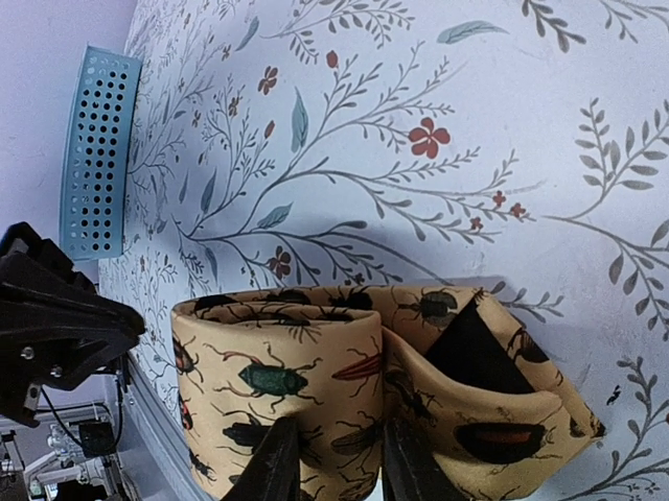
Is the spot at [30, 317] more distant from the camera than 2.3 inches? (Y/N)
Y
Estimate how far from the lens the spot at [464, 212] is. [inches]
approximately 4.0 inches
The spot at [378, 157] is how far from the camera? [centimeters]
approximately 12.3 centimeters
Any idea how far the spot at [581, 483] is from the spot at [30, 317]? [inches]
approximately 8.3 inches
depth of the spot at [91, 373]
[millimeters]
approximately 146 millimeters
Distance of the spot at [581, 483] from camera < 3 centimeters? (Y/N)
N
